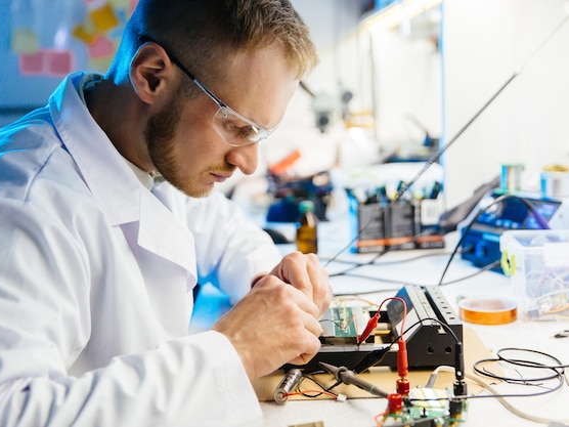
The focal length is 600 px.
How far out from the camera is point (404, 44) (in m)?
3.43

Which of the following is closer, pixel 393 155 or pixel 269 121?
pixel 269 121

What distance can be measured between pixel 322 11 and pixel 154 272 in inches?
105

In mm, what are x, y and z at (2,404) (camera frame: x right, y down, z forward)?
(-335, 228, 720)

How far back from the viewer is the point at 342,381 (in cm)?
97

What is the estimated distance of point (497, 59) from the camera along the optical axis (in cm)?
204

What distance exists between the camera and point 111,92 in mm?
1152

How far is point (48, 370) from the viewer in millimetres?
772

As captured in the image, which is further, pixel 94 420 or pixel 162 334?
pixel 162 334

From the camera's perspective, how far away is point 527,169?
203 centimetres

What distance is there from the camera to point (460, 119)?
81.4 inches

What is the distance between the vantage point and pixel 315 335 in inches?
38.2

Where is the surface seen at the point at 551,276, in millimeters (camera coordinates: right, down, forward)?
(587, 140, 1311)

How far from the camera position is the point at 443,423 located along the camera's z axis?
0.82 m

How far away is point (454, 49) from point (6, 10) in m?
1.98

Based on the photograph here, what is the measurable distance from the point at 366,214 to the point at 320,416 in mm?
1144

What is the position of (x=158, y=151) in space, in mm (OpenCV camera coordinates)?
(-230, -114, 1099)

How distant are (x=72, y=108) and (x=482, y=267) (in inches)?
47.5

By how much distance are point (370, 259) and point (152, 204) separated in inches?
38.8

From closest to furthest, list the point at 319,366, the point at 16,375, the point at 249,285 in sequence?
the point at 16,375, the point at 319,366, the point at 249,285

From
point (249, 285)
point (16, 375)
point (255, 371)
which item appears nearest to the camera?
point (16, 375)

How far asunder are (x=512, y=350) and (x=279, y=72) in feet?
2.21

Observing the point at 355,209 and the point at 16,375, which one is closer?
the point at 16,375
